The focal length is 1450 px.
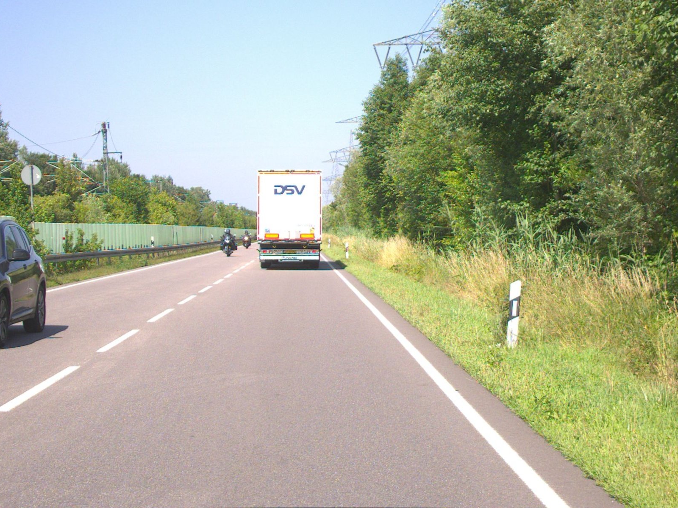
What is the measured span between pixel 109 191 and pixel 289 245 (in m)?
24.3

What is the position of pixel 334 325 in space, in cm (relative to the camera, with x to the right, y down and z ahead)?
(-8, 113, 2315)

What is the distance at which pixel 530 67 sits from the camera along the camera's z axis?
35.1m

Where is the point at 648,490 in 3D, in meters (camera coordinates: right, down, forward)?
(1.76, 1.33, 8.25)

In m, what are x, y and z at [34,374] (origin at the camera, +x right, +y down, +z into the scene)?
(-3.22, 1.26, 15.33)

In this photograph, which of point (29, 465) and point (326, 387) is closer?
point (29, 465)

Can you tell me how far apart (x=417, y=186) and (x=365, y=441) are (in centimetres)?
6221

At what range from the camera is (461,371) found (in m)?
15.8

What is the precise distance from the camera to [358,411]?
12.3 meters

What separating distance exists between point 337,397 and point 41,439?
3.41 metres

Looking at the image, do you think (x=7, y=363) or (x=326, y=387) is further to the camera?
(x=7, y=363)

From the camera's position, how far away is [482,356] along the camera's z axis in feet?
53.9

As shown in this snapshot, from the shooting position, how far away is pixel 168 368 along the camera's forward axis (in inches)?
623

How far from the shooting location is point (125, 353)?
696 inches

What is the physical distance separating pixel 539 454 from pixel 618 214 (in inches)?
897

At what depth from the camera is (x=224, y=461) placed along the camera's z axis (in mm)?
9451

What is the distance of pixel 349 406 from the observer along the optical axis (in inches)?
499

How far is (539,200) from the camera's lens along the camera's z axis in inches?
1380

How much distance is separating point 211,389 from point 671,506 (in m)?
6.89

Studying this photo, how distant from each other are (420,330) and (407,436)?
11.1 meters

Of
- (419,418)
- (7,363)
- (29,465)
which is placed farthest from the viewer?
(7,363)

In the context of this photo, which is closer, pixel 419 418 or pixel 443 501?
pixel 443 501

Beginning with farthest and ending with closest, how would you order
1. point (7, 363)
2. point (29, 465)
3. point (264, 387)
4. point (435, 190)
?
point (435, 190), point (7, 363), point (264, 387), point (29, 465)
